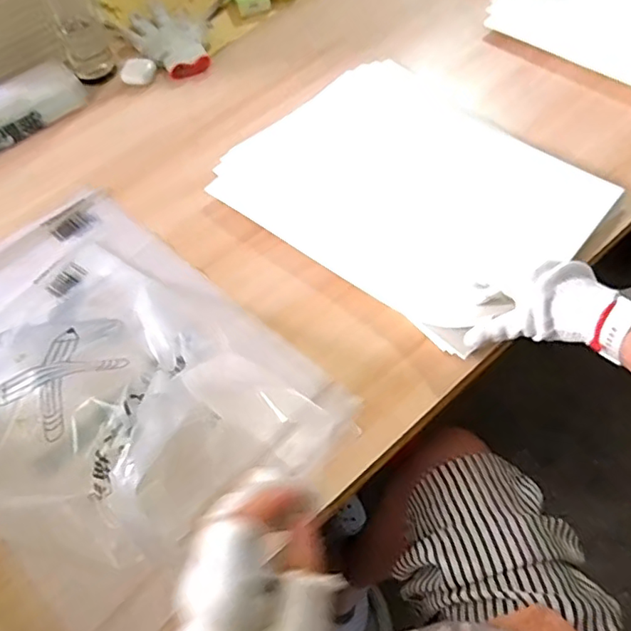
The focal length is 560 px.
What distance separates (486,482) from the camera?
23.29 inches

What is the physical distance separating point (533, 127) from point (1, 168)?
0.782m

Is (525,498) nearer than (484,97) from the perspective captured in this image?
Yes

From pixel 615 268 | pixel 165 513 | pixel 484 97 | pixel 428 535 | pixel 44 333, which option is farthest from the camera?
pixel 615 268

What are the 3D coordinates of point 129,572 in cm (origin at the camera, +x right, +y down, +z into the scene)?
(-15.0, 20.7, 45.2)

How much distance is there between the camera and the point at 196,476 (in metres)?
0.538

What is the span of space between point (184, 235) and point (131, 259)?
7.3 centimetres

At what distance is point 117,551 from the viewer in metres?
0.452

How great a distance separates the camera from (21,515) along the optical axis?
48.3 centimetres

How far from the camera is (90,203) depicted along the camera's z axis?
30.33 inches

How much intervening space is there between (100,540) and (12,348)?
27.9 cm

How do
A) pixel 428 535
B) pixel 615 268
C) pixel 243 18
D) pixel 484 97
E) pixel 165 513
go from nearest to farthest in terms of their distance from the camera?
pixel 165 513 < pixel 428 535 < pixel 484 97 < pixel 243 18 < pixel 615 268

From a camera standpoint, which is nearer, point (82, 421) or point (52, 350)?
point (82, 421)

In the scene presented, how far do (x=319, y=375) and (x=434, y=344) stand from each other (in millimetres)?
126

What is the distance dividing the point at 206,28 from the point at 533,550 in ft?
2.974

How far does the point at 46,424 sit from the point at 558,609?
492mm

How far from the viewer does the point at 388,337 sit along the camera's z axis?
1.988ft

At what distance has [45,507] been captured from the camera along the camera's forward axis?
1.535ft

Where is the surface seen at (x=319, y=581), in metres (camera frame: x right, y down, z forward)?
(0.002, 0.126, 0.267)

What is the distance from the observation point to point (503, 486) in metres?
0.591

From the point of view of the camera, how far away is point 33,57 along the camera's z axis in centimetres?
86.9

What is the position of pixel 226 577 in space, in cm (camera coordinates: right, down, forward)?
(-4.1, 12.0, 25.8)

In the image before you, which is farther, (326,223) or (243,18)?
(243,18)
